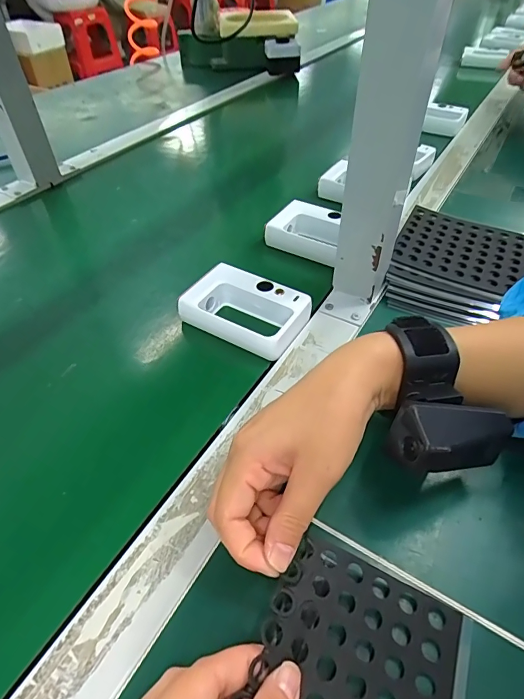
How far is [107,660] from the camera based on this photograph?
202 millimetres

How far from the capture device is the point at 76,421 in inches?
17.78

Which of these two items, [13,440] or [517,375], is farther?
[13,440]

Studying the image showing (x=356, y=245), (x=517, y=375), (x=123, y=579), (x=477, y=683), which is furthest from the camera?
(x=356, y=245)

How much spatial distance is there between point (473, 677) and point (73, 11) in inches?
90.00

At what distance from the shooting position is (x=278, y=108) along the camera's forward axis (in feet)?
2.716

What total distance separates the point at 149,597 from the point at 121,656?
0.085ft

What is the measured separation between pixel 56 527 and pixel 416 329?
0.381 meters

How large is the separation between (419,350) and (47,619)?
0.388 m

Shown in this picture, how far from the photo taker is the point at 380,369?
0.227 m

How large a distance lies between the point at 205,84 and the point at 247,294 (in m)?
0.683

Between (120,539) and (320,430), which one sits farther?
(120,539)

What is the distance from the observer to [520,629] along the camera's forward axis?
0.208 metres

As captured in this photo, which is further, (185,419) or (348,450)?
(185,419)

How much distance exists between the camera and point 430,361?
0.236 meters

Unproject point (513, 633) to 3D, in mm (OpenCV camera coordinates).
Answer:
(122, 138, 207)

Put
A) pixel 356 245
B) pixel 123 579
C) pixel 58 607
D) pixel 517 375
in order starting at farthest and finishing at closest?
pixel 58 607
pixel 356 245
pixel 517 375
pixel 123 579

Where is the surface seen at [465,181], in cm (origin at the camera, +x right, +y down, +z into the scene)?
(25.2, -20.7, 51.3)

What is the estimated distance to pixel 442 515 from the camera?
249 millimetres

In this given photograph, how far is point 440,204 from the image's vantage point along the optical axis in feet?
1.646

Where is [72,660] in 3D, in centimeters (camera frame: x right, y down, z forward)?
(-8.9, 14.6, 20.2)

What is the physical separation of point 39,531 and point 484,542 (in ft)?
1.251

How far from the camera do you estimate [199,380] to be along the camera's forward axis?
47.1 centimetres
